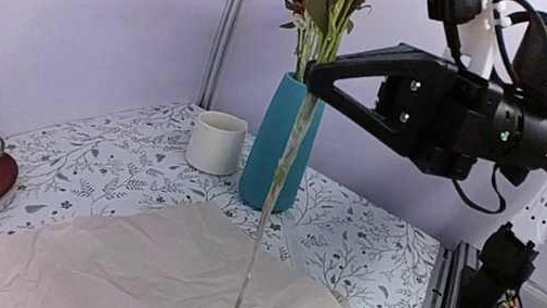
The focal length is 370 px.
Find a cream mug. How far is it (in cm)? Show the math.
Position in the image: (218, 141)
Opposite edges: (189, 136), (242, 150)
Size in pixels = √((242 - 189)² + (150 - 136)²) = 55 px
Physical size ≈ 9.7 cm
Distance = focal length × physical size / size in pixels = 370 × 9.7 / 55 = 65.3 cm
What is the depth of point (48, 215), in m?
0.381
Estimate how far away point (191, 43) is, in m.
0.773
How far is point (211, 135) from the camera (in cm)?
58.8
